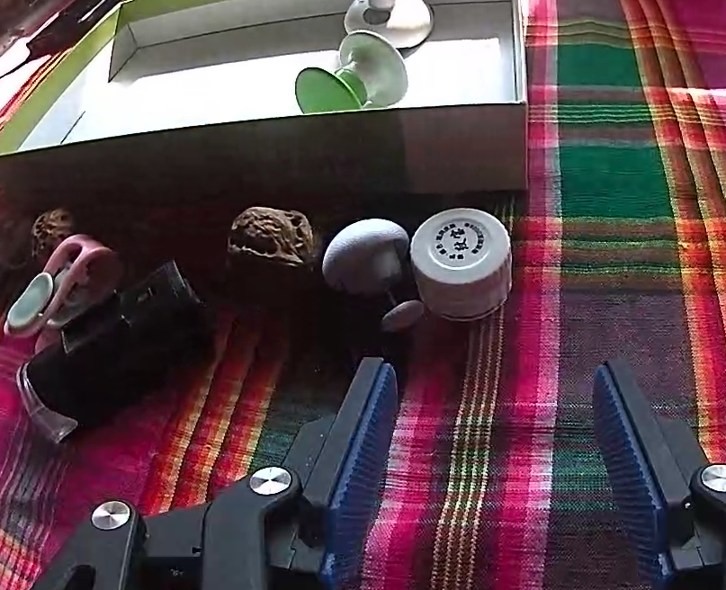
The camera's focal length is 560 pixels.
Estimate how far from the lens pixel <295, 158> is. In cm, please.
18.0 cm

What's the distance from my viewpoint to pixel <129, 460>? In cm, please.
14.9 cm

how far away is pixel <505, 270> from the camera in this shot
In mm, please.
140 mm

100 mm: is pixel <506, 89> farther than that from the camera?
yep

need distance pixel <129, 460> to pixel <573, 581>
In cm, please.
12.2 cm

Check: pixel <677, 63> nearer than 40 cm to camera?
yep

